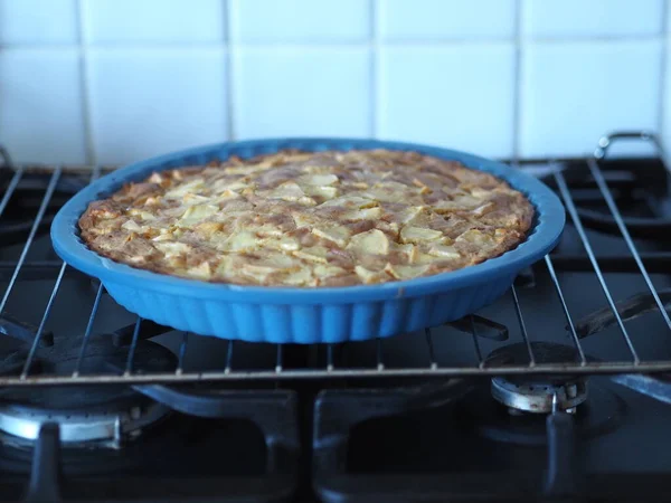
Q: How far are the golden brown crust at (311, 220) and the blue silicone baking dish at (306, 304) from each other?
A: approx. 11.1 cm
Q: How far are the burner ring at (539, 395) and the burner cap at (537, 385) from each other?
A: approx. 0.6 cm
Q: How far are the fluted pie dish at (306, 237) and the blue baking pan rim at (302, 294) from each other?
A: approx. 9.1 cm
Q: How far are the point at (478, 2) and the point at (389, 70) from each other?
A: approx. 7.8 cm
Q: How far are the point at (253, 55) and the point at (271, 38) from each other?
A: approx. 1.8 cm
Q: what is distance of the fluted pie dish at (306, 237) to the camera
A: approx. 83.4 cm
